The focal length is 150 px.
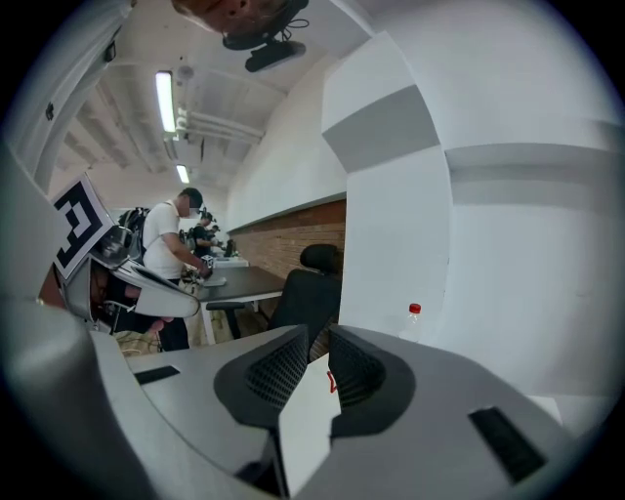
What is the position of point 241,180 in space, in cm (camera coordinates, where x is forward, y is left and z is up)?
(261.0, 143.6, 138.2)

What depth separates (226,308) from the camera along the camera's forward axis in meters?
0.777

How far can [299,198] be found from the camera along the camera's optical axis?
1.010 m

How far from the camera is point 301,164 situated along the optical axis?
0.999m

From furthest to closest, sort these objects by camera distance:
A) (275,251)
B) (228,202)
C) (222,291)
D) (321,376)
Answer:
(228,202) > (275,251) > (222,291) > (321,376)

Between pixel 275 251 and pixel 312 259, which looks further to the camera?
pixel 275 251

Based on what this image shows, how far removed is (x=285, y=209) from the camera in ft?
3.805

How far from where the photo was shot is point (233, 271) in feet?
5.289

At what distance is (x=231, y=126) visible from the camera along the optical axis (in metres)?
1.521

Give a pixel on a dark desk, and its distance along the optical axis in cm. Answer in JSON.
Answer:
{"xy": [239, 283], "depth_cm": 119.3}

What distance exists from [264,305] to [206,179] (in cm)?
386.2

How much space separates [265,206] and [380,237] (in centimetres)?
134.4

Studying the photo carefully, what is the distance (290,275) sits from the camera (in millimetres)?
1043

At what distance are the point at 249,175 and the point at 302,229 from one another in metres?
1.682

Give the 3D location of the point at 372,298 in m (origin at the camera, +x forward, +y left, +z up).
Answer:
(0.512, -0.215, -0.179)

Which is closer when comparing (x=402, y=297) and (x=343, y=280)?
(x=402, y=297)

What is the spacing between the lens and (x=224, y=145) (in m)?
2.212

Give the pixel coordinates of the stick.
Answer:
[332, 381]

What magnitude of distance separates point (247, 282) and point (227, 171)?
11.065 feet
